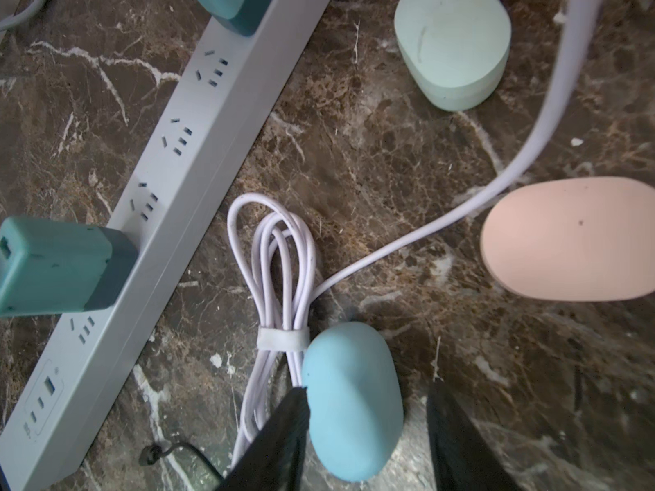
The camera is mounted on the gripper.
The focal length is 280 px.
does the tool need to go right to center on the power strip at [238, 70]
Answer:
No.
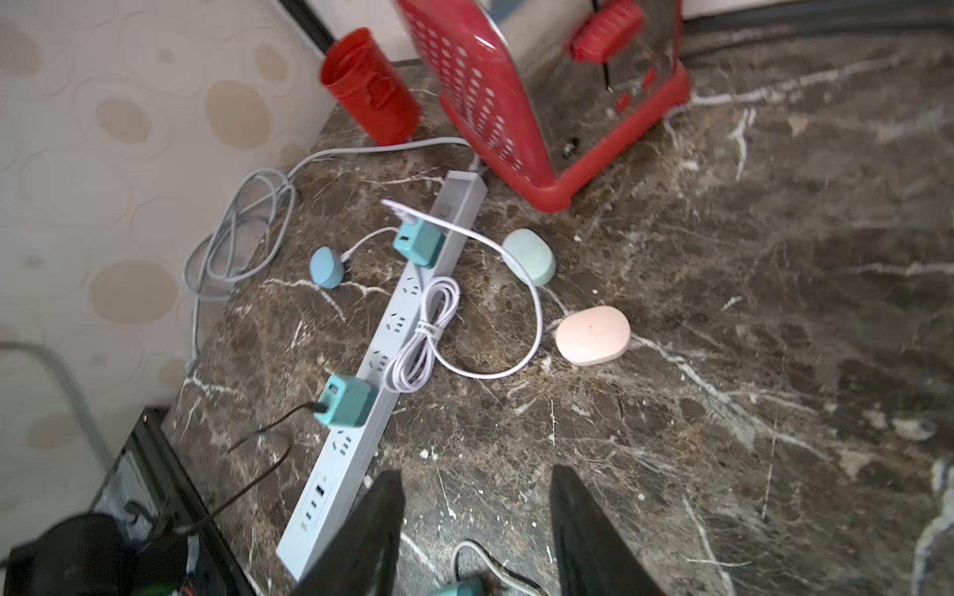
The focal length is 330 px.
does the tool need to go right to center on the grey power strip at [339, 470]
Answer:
No.
